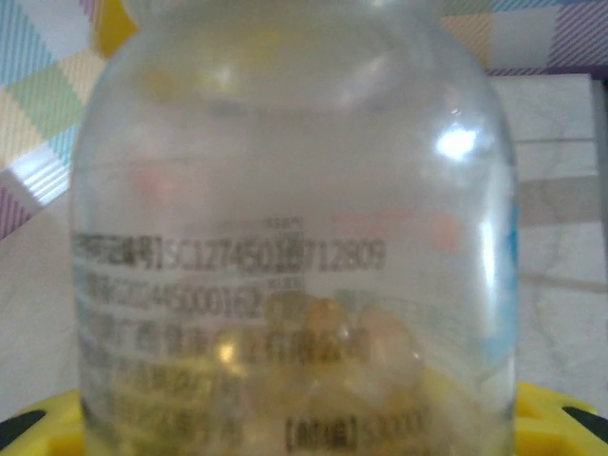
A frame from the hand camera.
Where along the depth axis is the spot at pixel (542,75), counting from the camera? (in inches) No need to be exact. 22 in.
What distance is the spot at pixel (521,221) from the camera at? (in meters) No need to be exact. 0.35 m.
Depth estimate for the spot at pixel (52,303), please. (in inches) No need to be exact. 16 in.
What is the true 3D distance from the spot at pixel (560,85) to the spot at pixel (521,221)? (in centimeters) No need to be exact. 30 cm.
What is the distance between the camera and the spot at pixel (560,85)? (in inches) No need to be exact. 20 in.
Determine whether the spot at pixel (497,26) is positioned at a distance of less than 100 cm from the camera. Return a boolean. True
